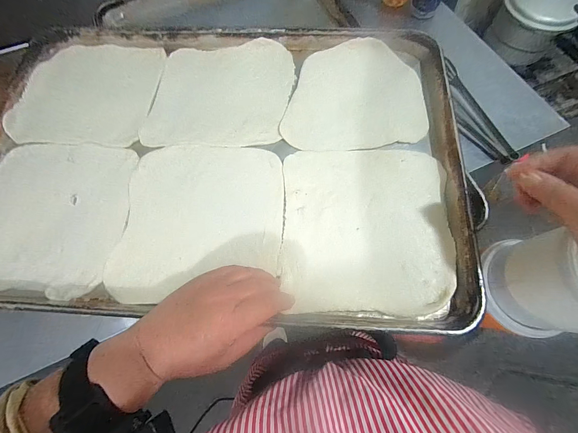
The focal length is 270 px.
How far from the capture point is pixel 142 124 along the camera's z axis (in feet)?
1.24

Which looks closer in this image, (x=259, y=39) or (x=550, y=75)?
(x=259, y=39)

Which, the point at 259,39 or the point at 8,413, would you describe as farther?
the point at 259,39

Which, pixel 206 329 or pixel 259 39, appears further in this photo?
pixel 259 39

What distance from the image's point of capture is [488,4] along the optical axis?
1.24 meters

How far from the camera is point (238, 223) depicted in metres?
0.32

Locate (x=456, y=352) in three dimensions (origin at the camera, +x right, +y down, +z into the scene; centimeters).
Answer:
(78.7, 64.0, 128.1)

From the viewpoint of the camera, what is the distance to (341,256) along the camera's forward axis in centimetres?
30.5

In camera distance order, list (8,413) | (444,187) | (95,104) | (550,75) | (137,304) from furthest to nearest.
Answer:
(550,75) → (95,104) → (444,187) → (137,304) → (8,413)

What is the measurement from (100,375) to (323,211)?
25.2 cm

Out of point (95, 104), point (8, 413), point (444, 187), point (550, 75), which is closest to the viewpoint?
point (8, 413)

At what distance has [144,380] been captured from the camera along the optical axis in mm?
212

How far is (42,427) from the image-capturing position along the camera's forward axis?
0.19 m

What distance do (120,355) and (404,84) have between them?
17.56 inches

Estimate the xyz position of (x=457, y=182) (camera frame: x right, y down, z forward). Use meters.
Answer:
(0.192, -0.039, 0.309)

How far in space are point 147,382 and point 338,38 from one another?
1.559ft

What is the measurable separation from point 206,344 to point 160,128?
0.966ft

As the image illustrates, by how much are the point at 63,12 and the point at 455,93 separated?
1065 millimetres

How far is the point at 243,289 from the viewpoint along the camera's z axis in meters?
0.24

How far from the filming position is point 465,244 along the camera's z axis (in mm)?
289

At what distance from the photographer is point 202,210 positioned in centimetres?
32.6

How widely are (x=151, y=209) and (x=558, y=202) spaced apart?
404 mm

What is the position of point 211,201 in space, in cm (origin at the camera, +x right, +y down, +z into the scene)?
(-9.4, -1.8, 32.9)
